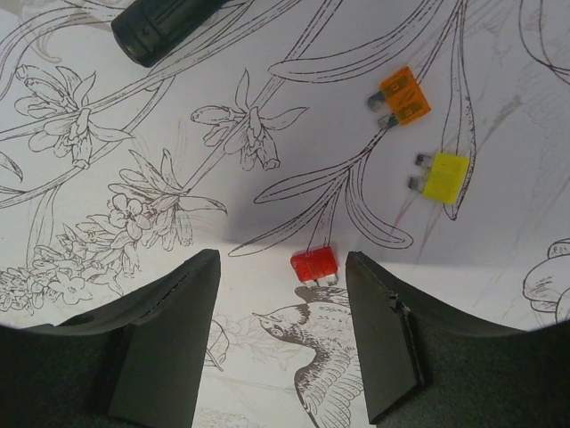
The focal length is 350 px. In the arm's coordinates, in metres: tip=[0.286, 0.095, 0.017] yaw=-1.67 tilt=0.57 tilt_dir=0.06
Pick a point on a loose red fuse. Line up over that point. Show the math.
Loose red fuse: at (314, 266)
Going straight down, the gripper lands at: (277, 248)
Gap right in the picture ≈ 0.017 m
Gap up in the picture ≈ -0.007 m
Picture right, in the arm's axes = (cos(yaw), sin(yaw)) = (cos(-1.67), sin(-1.67)) = (-0.099, -0.995)
Picture up, in the arm's axes = (-sin(yaw), cos(yaw)) = (0.995, -0.099)
Move = gap right * picture right + gap up * picture up = 0.017 * (-0.099, -0.995) + (-0.007) * (0.995, -0.099) = (-0.009, -0.016) m
Target = tip + move = (0.286, 0.095) + (-0.009, -0.016) = (0.277, 0.079) m
Length of the move = sqrt((-0.009)^2 + (-0.016)^2) = 0.018 m
Lined up already (within 0.02 m)? 0.018 < 0.02, so yes
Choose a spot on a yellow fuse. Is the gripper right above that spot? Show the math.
Yellow fuse: at (443, 176)
Going straight down, the gripper lands at: (277, 248)
Gap right in the picture ≈ 0.067 m
Gap up in the picture ≈ 0.035 m
Picture right, in the arm's axes = (cos(yaw), sin(yaw)) = (cos(-1.67), sin(-1.67)) = (-0.099, -0.995)
Picture up, in the arm's axes = (-sin(yaw), cos(yaw)) = (0.995, -0.099)
Move = gap right * picture right + gap up * picture up = 0.067 * (-0.099, -0.995) + 0.035 * (0.995, -0.099) = (0.028, -0.070) m
Target = tip + move = (0.286, 0.095) + (0.028, -0.070) = (0.314, 0.025) m
Length of the move = sqrt(0.028^2 + (-0.070)^2) = 0.075 m
Lined up (within 0.02 m)? 0.075 >= 0.02, so no
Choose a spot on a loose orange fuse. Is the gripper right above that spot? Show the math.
Loose orange fuse: at (400, 95)
Going straight down, the gripper lands at: (277, 248)
Gap right in the picture ≈ 0.048 m
Gap up in the picture ≈ 0.065 m
Picture right, in the arm's axes = (cos(yaw), sin(yaw)) = (cos(-1.67), sin(-1.67)) = (-0.099, -0.995)
Picture up, in the arm's axes = (-sin(yaw), cos(yaw)) = (0.995, -0.099)
Move = gap right * picture right + gap up * picture up = 0.048 * (-0.099, -0.995) + 0.065 * (0.995, -0.099) = (0.060, -0.054) m
Target = tip + move = (0.286, 0.095) + (0.060, -0.054) = (0.346, 0.041) m
Length of the move = sqrt(0.060^2 + (-0.054)^2) = 0.081 m
Lined up (within 0.02 m)? 0.081 >= 0.02, so no
